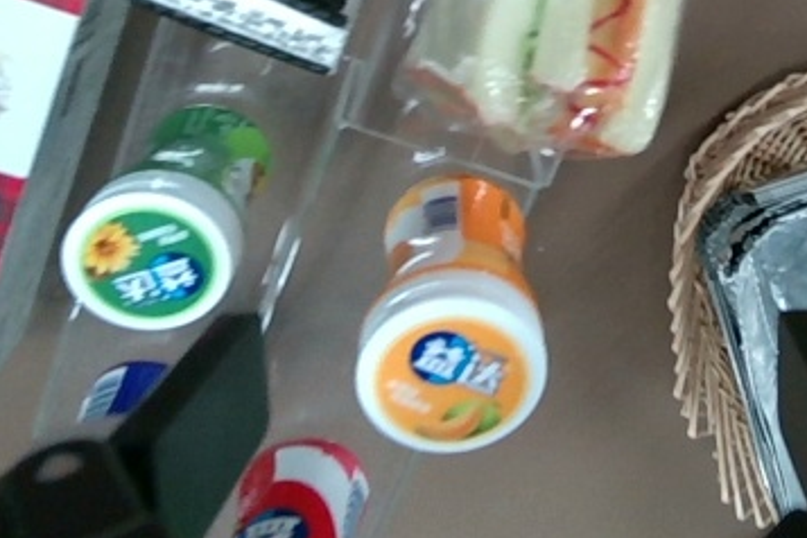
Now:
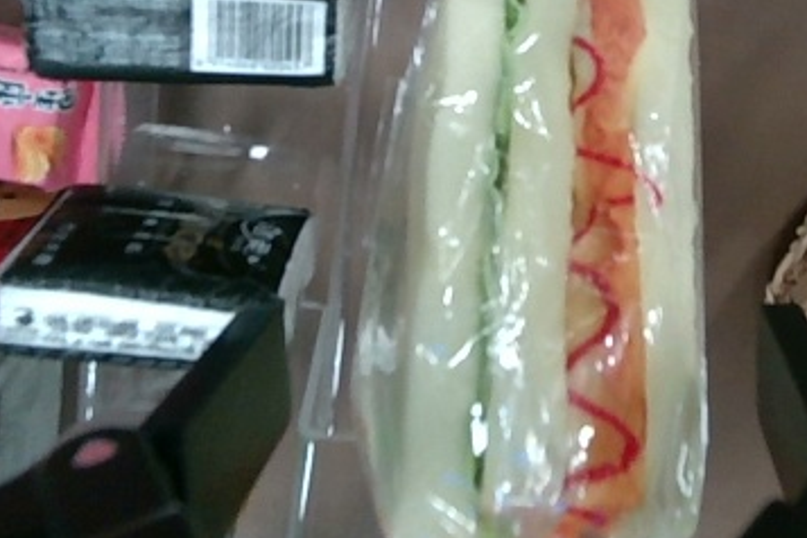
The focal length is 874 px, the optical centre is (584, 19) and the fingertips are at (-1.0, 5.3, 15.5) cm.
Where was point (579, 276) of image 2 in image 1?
out of view
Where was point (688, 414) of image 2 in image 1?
[659, 77]
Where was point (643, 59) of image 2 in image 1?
out of view
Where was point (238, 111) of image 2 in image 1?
out of view
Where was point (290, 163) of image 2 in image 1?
out of view
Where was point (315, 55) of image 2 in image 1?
out of view
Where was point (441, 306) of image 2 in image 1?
out of view
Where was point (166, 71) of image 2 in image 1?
out of view
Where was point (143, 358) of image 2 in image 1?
[231, 33]
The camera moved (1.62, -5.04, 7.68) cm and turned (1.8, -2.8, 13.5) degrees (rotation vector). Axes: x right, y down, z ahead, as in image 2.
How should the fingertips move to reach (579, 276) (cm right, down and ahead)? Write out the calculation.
Match in image 1: out of view, so can't triangulate
Depth ≈ 14.9 cm
Right of the camera = (x − centre x) × depth / focal length = (579 − 584) × 14.9 / 874 = -0.1 cm
Down from the camera = (y − centre y) × depth / focal length = (276 − 19) × 14.9 / 874 = 4.4 cm
From the fingertips = (right, down, depth) − fingertips = (-0.1, 4.4, 14.9) − (-1.0, 5.3, 15.5) = (0.9, -0.9, -0.6) cm
Between the fingers? yes
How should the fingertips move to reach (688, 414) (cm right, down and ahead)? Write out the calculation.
Match in image 1: (659, 77)
Lens distortion: small
Without the rotation = (659, 77) rotated by (-1.8, 2.8, -13.5) degrees = (717, 80)
Shift in y = 80 − 414 = -334 px
Pixels from centre = 80 − 19 = 61 px
Depth = (focal length × move down − pixels from centre × move ahead) / shift = (874 × (-5.04) − 61 × 7.68) / (-334) = (-4404.96 − 468.48) / (-334) = -4873.44 / (-334) = 14.6 cm
Right of the camera = (x − centre x) × depth / focal length = (688 − 584) × 14.6 / 874 = 1.7 cm
Down from the camera = (y − centre y) × depth / focal length = (414 − 19) × 14.6 / 874 = 6.6 cm
From the fingertips = (right, down, depth) − fingertips = (1.7, 6.6, 14.6) − (-1.0, 5.3, 15.5) = (2.7, 1.3, -0.9) cm
Between the fingers? maybe
